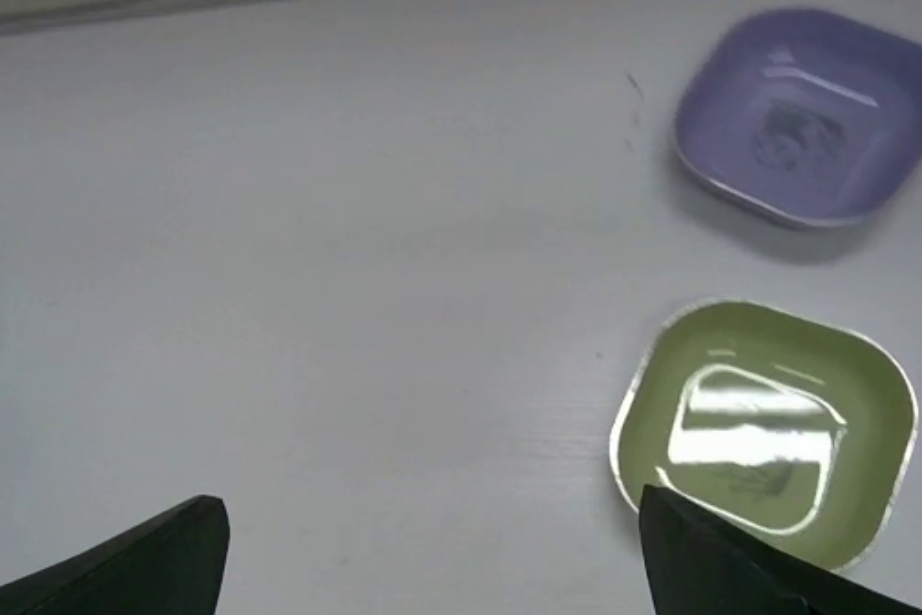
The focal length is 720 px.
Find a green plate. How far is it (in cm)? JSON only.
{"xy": [773, 416], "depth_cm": 41.6}
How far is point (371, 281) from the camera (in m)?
0.50
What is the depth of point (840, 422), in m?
0.41
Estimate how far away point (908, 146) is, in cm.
43.2
